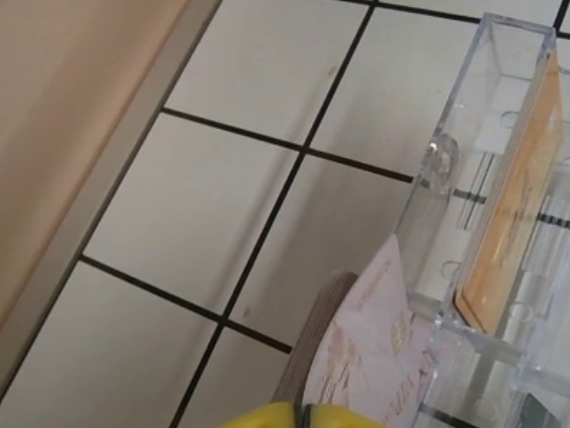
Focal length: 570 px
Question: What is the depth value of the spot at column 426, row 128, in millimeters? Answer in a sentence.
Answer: The distance from the camera to the spot at column 426, row 128 is 290 mm.

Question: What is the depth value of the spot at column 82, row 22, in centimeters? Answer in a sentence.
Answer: The spot at column 82, row 22 is at a depth of 32 cm.

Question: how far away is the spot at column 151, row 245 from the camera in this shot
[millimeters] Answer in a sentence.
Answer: The estimated depth of the spot at column 151, row 245 from the camera is 310 mm.

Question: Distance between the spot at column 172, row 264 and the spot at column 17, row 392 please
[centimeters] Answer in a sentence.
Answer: The spot at column 172, row 264 and the spot at column 17, row 392 are 11 cm apart.

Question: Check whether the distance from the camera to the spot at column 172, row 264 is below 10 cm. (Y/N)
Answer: N

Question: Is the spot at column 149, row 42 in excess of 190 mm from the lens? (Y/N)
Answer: Y

